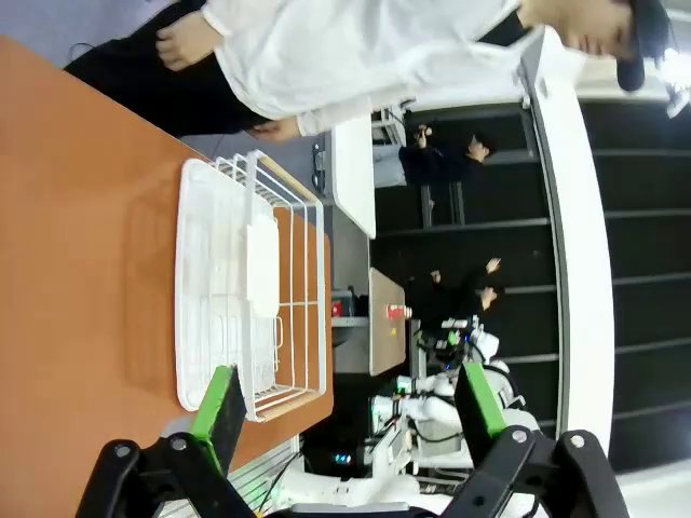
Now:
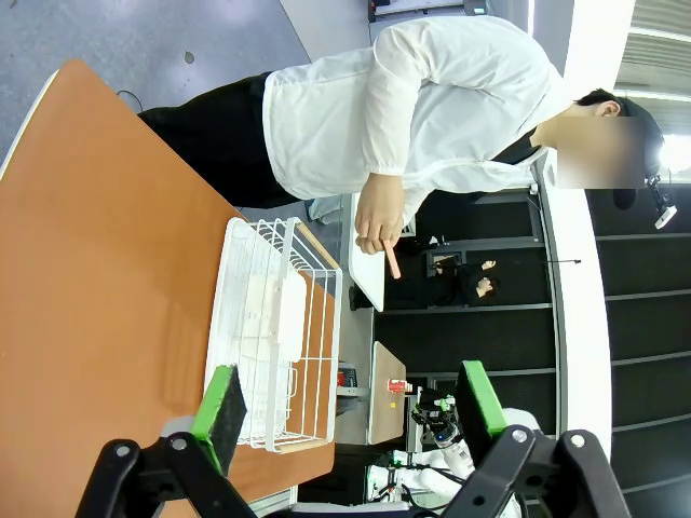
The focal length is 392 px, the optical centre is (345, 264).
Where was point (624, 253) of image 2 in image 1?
[624, 169]
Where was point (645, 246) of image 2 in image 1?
[645, 163]
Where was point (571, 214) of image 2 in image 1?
[566, 128]
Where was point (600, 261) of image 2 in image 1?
[598, 178]
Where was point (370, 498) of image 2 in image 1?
[376, 431]
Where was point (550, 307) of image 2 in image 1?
[548, 222]
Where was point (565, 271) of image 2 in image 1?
[562, 190]
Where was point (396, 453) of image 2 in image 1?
[400, 380]
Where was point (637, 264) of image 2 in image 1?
[636, 182]
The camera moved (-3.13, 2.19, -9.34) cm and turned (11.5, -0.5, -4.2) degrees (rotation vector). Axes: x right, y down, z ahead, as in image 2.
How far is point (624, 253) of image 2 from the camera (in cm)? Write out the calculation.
Match in image 1: (624, 169)
Lens distortion: too large to triangulate
Estimated depth ≈ 352.3 cm
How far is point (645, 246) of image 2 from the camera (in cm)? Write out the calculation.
Match in image 1: (645, 163)
Lens distortion: too large to triangulate
Estimated depth ≈ 344.9 cm
